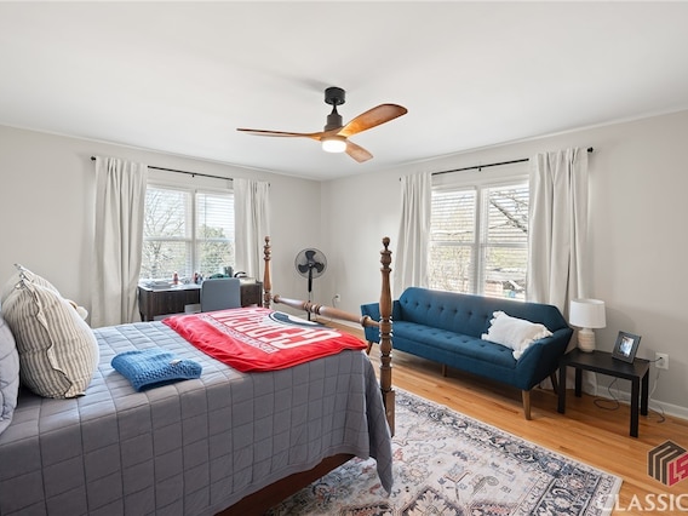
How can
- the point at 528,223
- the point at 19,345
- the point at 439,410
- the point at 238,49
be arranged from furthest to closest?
the point at 528,223, the point at 439,410, the point at 238,49, the point at 19,345

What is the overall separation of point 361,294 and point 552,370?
2.84 metres

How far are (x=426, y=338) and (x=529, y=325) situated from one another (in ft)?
3.01

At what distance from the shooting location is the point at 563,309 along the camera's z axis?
307 cm

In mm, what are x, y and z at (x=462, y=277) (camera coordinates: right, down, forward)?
(1392, 236, 3961)

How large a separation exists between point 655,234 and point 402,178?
2611 mm

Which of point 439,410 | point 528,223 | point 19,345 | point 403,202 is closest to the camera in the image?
point 19,345

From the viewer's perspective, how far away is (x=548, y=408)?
8.95 feet

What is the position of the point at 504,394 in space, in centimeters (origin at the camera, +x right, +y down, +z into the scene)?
(144, 122, 299)

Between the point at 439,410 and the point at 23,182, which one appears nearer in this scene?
the point at 439,410

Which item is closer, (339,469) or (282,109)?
(339,469)

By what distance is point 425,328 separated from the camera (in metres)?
3.60

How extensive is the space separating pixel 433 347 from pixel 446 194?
1880mm

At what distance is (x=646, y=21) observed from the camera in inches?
61.1

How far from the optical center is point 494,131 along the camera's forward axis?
3128 mm

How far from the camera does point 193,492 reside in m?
1.33

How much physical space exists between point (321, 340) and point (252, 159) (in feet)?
10.6

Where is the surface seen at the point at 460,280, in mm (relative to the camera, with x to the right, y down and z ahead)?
(1382, 265, 3973)

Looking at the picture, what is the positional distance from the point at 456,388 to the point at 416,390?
1.25ft

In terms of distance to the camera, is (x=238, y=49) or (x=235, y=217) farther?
(x=235, y=217)

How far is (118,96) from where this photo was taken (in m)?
2.60

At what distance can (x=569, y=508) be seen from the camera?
1.70 m

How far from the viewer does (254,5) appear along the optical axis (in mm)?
1570
